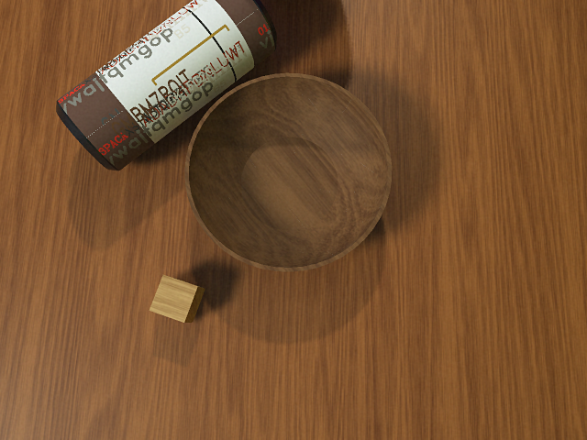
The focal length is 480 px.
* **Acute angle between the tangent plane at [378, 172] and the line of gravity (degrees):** 31
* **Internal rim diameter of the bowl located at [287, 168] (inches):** 4.6
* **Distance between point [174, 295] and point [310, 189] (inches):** 4.2
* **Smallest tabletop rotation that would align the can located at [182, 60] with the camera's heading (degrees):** 55
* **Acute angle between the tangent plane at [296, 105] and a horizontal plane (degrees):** 43
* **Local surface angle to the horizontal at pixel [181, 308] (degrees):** 0
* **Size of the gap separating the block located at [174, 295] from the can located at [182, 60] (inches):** 2.8
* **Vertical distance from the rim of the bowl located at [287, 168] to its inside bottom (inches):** 1.2
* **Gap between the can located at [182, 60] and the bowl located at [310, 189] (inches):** 0.4
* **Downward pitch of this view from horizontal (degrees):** 79
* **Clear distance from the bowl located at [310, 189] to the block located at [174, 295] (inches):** 1.1
